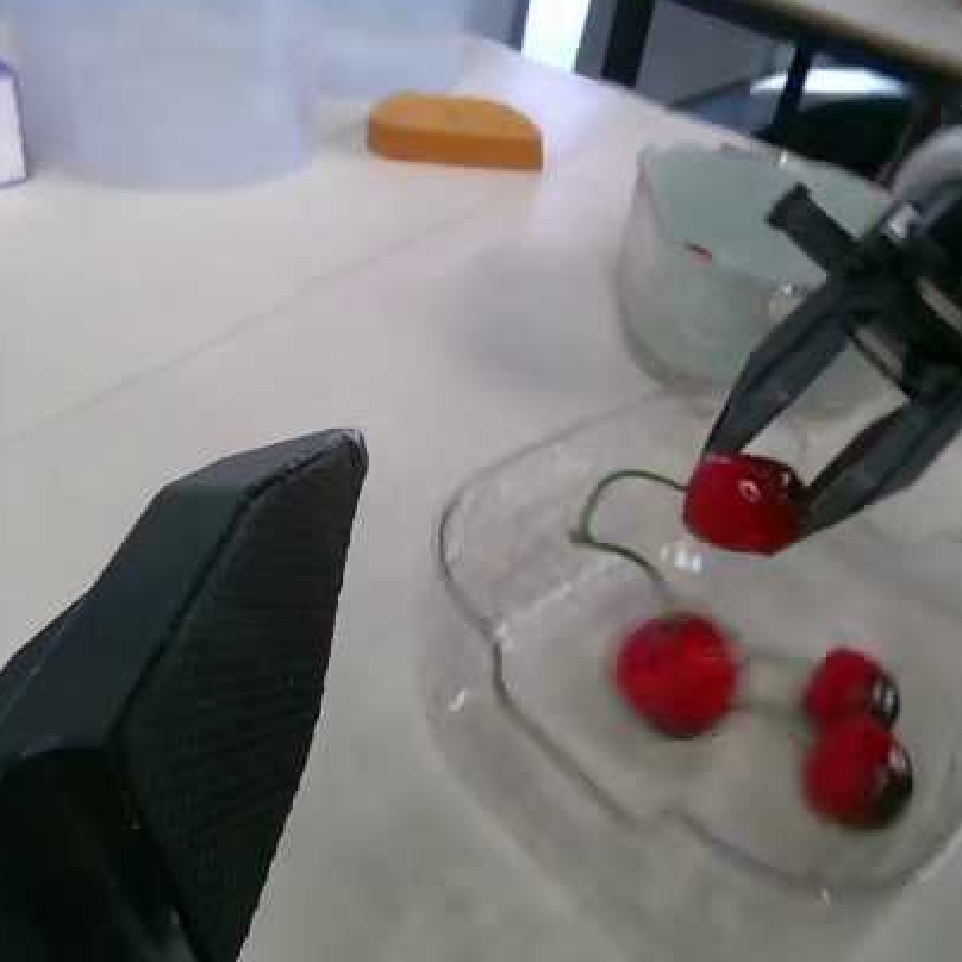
Operator: I'm wondering whether the red cherry near 679,670 is less wide than 6.3cm. True or false?
Robot: True
